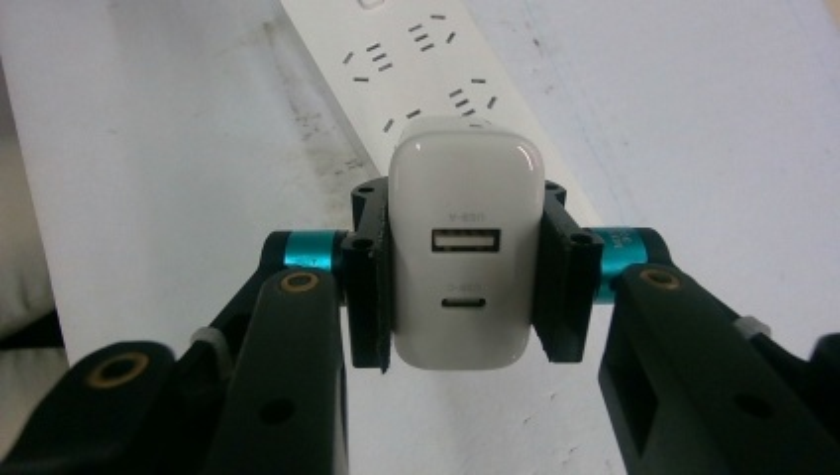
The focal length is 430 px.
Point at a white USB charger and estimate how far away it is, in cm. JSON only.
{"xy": [462, 258], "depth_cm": 9.3}
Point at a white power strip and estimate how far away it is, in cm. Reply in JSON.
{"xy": [426, 68], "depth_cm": 22.4}
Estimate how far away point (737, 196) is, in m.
0.26
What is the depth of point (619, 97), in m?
0.27
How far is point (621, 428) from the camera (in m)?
0.07
